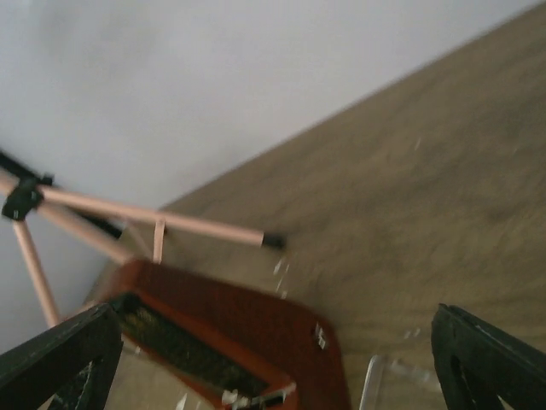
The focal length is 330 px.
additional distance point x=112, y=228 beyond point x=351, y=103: 16 in
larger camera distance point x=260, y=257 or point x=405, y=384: point x=260, y=257
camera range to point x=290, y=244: 17 in
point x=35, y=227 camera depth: 33 in
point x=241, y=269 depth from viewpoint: 18 in
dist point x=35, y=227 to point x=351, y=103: 32 in
